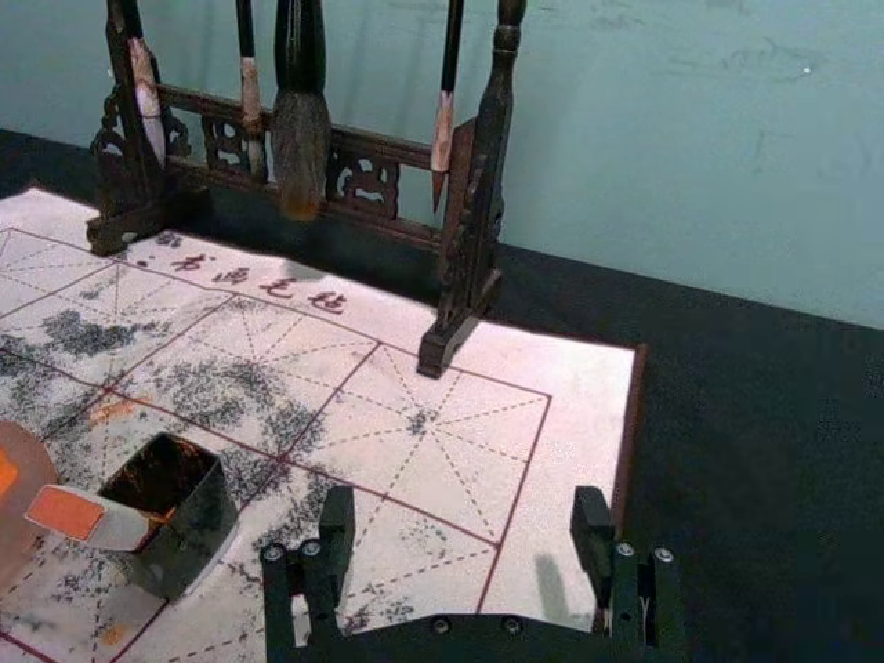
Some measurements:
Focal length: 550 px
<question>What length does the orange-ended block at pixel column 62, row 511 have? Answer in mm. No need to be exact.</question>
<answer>around 16 mm</answer>
